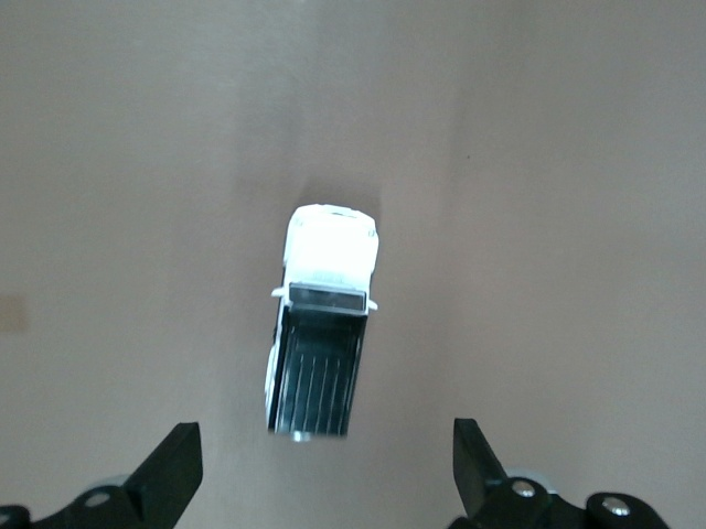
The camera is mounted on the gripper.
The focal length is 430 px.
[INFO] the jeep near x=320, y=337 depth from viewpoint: 22.4 cm.
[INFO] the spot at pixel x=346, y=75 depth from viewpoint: 24.0 cm.
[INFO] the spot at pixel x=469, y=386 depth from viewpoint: 28.9 cm.
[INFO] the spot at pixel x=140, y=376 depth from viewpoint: 25.4 cm.
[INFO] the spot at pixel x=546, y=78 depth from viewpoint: 25.7 cm.
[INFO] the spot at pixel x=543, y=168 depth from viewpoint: 26.7 cm.
